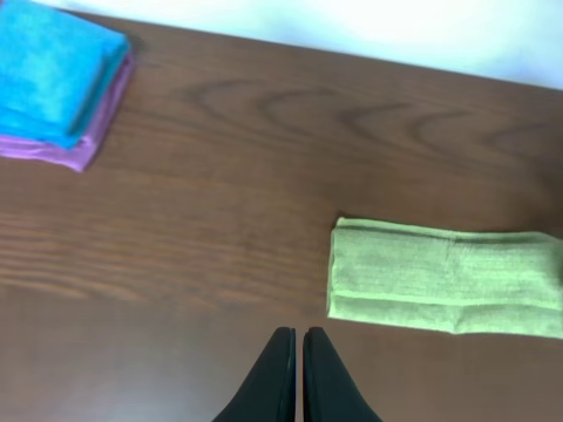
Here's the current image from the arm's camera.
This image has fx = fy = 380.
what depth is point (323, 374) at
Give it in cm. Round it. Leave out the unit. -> 7
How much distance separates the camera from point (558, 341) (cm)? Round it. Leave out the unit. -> 44
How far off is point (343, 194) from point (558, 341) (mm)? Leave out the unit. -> 317
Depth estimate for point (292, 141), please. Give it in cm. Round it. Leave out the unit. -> 48
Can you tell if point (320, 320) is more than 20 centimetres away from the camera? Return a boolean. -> true
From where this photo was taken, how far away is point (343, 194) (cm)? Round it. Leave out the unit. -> 46
